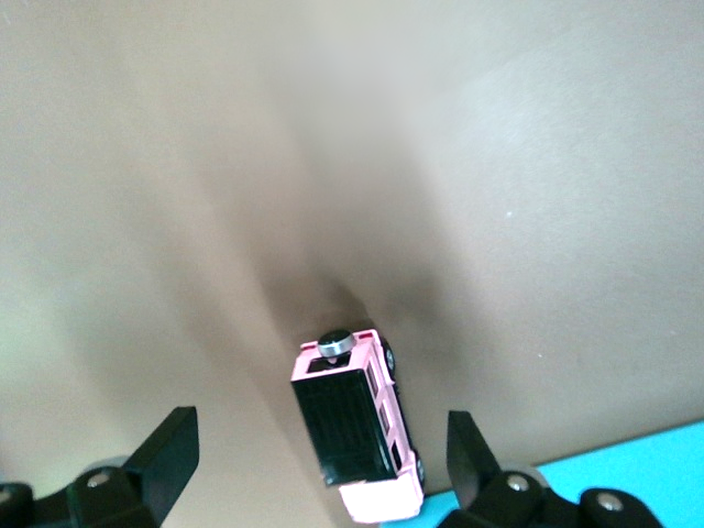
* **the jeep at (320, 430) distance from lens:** 21.6cm
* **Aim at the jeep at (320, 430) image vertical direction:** down
